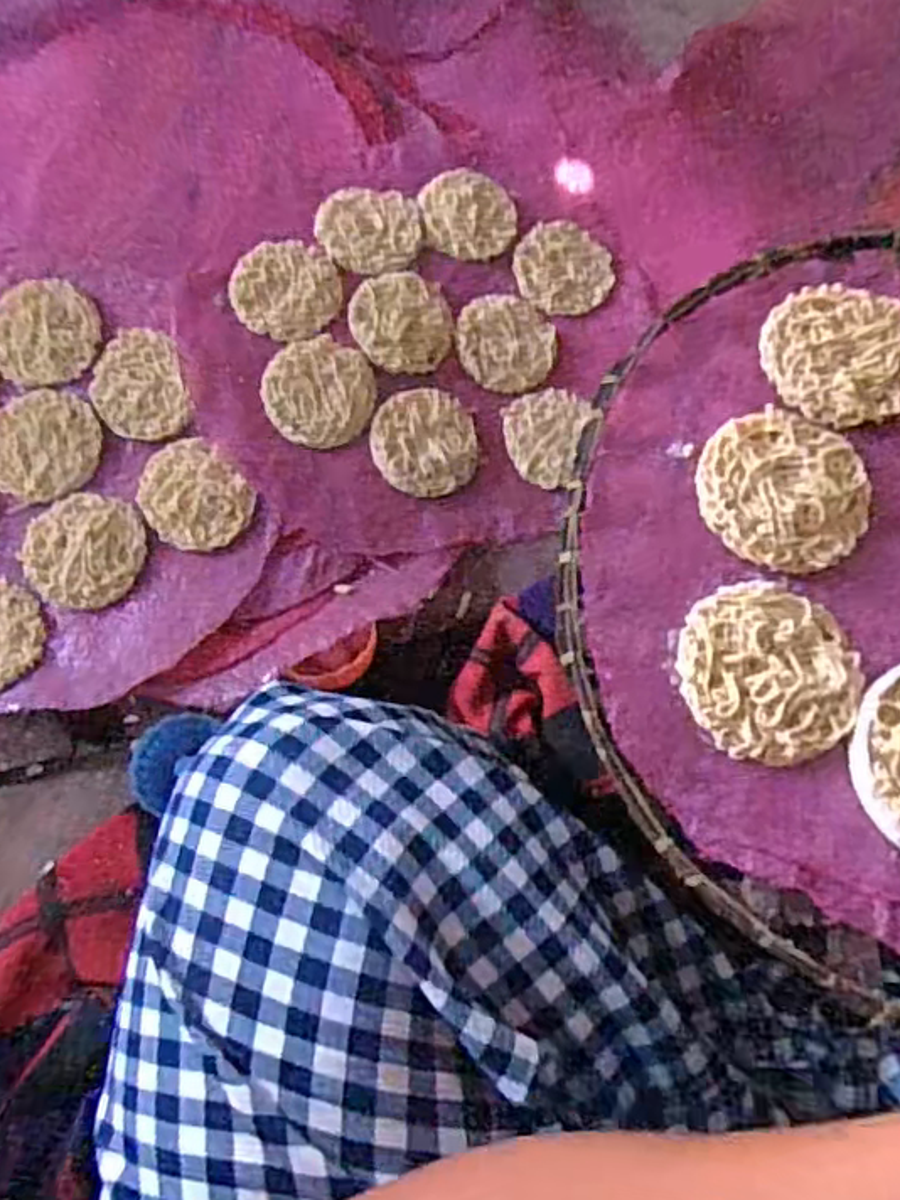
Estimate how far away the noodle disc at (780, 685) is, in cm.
39.7
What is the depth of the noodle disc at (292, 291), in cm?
66.6
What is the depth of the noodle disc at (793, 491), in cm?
42.6
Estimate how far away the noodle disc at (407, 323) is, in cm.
67.2
